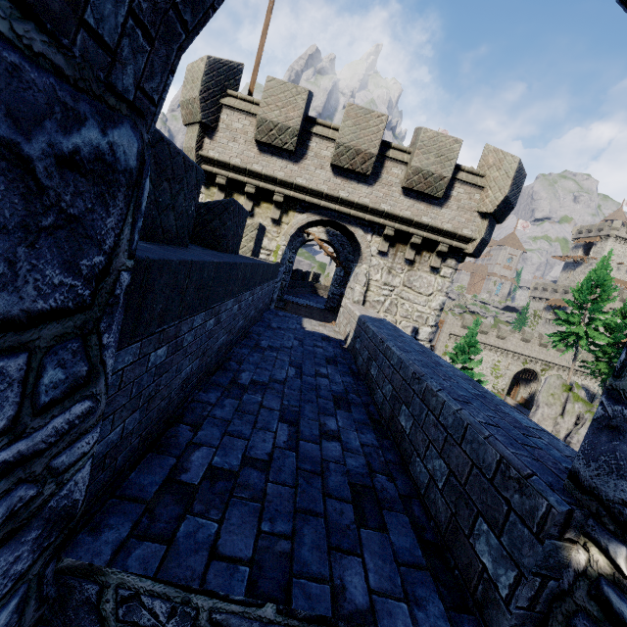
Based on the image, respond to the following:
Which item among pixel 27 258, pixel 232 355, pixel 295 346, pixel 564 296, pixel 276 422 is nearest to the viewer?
pixel 27 258

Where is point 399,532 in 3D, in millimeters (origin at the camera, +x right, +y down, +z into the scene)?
(715, 1827, 2615)

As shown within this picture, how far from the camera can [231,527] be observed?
222 centimetres

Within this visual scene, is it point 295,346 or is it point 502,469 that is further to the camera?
point 295,346

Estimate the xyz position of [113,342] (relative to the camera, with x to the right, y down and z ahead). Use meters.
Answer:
(-1.08, 0.16, 1.70)

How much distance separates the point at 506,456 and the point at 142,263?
2741 millimetres

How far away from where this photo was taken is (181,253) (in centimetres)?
284

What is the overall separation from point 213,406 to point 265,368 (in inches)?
68.3

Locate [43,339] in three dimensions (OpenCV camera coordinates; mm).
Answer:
(-1025, 99, 1190)

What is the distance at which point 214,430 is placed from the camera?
3.26 meters

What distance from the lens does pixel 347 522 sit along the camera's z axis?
2580 millimetres

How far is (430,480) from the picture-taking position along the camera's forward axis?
3.03 meters

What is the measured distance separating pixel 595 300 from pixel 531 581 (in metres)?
40.2

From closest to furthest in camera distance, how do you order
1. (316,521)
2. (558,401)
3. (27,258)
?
(27,258) → (316,521) → (558,401)

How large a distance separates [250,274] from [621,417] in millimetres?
4902

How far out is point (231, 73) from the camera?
32.8ft

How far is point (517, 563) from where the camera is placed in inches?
74.5

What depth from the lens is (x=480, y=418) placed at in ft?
9.20

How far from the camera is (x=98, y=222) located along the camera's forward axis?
1.31m

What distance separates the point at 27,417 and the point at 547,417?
123ft

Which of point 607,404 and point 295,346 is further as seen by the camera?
point 295,346

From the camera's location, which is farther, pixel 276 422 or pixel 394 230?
pixel 394 230

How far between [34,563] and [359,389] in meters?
4.82
